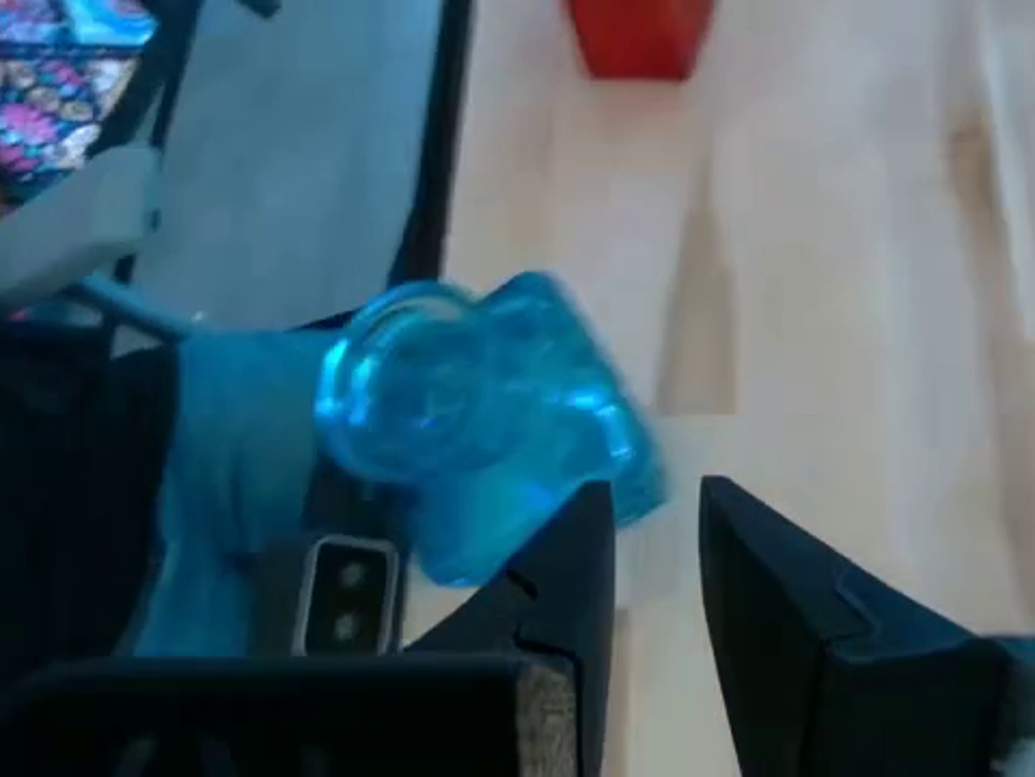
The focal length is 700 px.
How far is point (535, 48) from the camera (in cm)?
34.5
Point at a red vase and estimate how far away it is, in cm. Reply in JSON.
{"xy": [641, 35], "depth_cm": 29.3}
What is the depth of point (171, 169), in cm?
176.9
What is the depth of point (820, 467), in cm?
24.1
